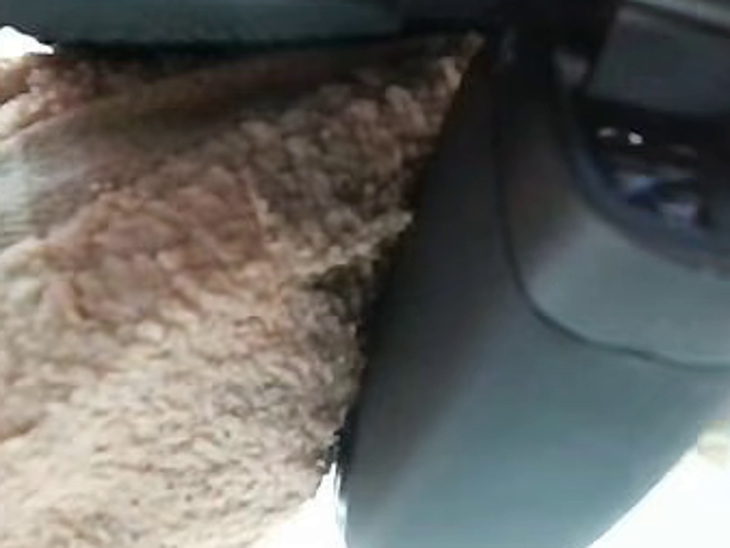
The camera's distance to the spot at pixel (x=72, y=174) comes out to 7 cm.
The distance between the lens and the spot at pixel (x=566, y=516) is 8 cm.
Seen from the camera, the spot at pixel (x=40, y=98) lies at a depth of 7 cm.
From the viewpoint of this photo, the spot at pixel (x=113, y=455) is 7 cm away.
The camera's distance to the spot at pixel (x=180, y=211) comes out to 7 cm.
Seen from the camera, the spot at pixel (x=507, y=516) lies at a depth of 8 cm.
